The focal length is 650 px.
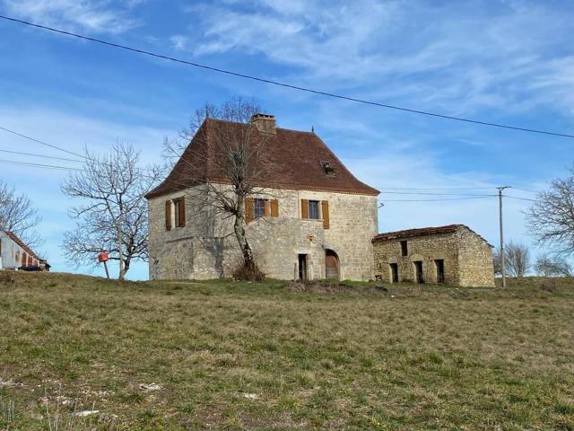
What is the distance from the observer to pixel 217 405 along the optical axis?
8.79m

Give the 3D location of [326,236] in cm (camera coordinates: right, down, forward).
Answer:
(231, 125, 3866)

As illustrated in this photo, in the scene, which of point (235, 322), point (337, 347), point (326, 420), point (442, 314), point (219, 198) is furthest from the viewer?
point (219, 198)

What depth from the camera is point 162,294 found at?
79.6 ft

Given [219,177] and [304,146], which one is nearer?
[219,177]

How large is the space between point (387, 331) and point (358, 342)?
82.2 inches

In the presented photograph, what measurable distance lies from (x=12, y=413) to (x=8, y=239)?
3364 cm

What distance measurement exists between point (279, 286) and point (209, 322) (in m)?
12.9

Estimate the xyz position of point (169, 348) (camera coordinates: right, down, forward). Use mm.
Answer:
(-2282, 2597, 12727)

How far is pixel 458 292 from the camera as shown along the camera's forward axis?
31391 mm

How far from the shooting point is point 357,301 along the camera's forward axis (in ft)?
82.1

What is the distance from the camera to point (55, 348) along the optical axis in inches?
463

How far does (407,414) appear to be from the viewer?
28.6 ft

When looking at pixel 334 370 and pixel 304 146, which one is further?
pixel 304 146

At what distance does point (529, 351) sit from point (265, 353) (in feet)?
19.8

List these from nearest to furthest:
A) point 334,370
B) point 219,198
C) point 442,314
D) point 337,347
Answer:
point 334,370 < point 337,347 < point 442,314 < point 219,198

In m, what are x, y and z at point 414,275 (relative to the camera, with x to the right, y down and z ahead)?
(7.52, 3.51, 38.41)

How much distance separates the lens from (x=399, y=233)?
3919 centimetres

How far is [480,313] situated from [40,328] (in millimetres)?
14244

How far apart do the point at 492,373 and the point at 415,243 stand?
27016 mm

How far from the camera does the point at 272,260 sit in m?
36.2

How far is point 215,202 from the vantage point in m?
34.8

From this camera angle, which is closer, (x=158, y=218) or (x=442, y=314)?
(x=442, y=314)
